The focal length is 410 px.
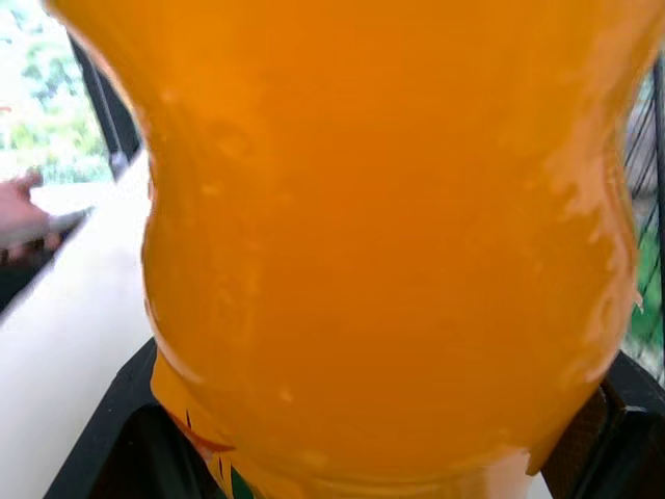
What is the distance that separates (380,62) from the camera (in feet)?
0.205

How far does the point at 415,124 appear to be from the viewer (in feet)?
0.211

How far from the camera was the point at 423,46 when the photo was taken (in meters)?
0.062

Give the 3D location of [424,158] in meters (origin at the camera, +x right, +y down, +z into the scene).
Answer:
(0.014, -0.015, 0.064)

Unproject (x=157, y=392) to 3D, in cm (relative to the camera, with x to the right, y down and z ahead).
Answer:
(-2.6, 2.1, 6.1)

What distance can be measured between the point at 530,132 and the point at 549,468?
0.058 m

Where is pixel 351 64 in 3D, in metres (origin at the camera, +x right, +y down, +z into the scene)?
(0.003, -0.029, 0.063)

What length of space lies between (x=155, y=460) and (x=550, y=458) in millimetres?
63

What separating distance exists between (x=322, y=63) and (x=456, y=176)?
28mm

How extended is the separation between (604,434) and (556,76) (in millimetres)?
60

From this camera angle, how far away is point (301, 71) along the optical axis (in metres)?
0.066

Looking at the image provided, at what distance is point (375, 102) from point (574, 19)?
0.040 metres

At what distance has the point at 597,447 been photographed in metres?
0.060

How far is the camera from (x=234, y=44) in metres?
0.070

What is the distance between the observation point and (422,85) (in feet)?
0.207

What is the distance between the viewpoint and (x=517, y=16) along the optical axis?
0.214ft

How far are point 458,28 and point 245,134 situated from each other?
0.039 metres

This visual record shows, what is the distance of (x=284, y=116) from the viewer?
2.72 inches
